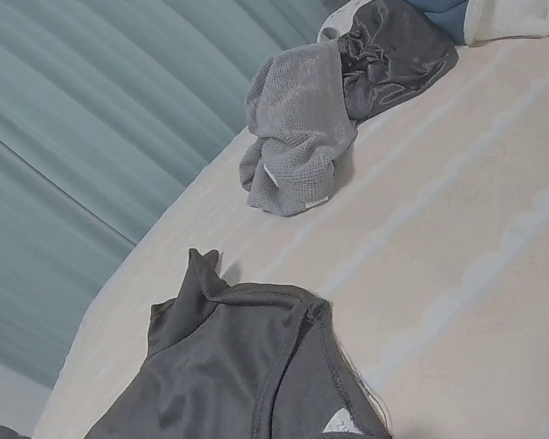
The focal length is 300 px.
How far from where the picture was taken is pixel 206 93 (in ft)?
4.579

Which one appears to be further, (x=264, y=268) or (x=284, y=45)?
(x=284, y=45)

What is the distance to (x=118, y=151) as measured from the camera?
4.577ft

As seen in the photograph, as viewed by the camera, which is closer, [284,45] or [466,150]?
[466,150]

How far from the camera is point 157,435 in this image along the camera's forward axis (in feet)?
0.674

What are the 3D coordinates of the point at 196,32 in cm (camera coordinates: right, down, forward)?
(-34.4, -86.8, 129.7)

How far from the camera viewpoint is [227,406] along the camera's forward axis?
0.578ft

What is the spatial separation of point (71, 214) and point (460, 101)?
1.724 m

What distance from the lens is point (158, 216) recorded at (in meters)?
1.547

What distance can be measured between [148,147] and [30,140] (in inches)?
24.38

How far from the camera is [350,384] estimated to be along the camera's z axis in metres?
0.131

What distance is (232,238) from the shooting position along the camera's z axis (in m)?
0.405

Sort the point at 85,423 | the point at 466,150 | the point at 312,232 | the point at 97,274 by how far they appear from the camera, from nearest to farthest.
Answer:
the point at 466,150 → the point at 312,232 → the point at 85,423 → the point at 97,274

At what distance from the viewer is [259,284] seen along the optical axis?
0.253 meters

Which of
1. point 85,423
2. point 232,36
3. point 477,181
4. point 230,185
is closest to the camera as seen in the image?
point 477,181

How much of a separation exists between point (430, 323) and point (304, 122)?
0.239 metres

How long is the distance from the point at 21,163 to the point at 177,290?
1514 mm

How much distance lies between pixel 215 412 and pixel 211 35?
4.997 feet

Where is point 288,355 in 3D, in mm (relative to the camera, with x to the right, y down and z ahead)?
(9, 84, 173)

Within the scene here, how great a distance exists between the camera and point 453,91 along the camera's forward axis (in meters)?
0.281

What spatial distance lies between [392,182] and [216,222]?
338 millimetres

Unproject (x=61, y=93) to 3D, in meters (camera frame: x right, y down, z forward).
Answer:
(-0.979, -0.652, 1.240)

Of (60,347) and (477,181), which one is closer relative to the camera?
(477,181)
